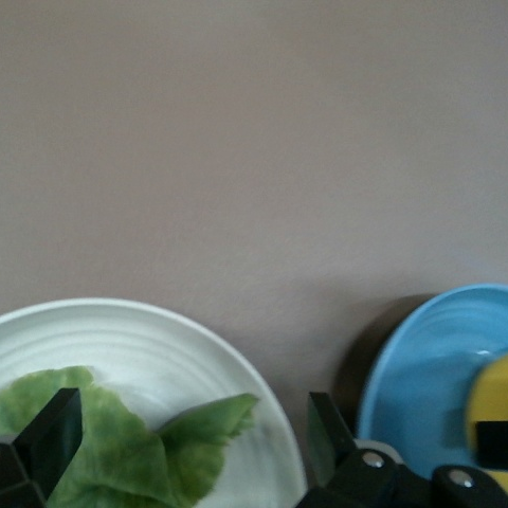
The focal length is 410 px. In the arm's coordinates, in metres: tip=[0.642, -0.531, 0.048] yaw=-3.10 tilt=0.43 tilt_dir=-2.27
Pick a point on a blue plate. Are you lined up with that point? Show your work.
Blue plate: pixel (427, 365)
Where the gripper would land: (176, 402)
Gap right in the picture: about 0.158 m
Gap up in the picture: about 0.012 m
Picture right, in the arm's axes = (cos(yaw), sin(yaw)) = (cos(-3.10), sin(-3.10)) = (-0.999, -0.042)
Picture up, in the arm's axes = (-sin(yaw), cos(yaw)) = (0.042, -0.999)
Move = gap right * picture right + gap up * picture up = 0.158 * (-0.999, -0.042) + 0.012 * (0.042, -0.999) = (-0.157, -0.019) m
Target = tip + move = (0.642, -0.531) + (-0.157, -0.019) = (0.485, -0.550) m
Length of the move = sqrt((-0.157)^2 + (-0.019)^2) = 0.158 m
Lined up (within 0.02 m)? 0.158 >= 0.02, so no
